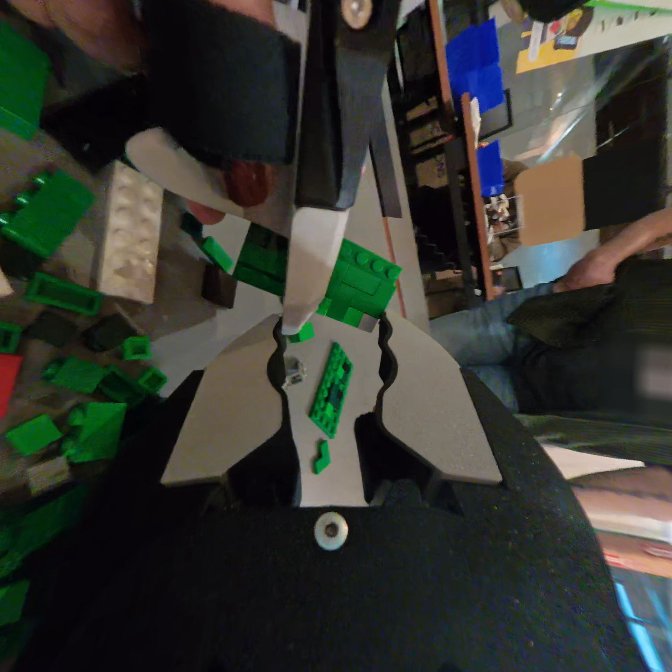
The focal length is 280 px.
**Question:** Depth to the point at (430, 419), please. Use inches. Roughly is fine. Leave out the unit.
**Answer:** 3

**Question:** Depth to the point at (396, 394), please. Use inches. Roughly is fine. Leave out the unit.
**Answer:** 3

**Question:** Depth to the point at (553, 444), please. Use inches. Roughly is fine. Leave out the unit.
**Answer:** 27

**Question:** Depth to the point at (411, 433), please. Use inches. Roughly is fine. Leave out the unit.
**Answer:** 3

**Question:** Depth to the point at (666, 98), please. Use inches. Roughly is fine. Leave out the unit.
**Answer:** 97

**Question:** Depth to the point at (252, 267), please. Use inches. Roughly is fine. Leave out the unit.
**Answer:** 4

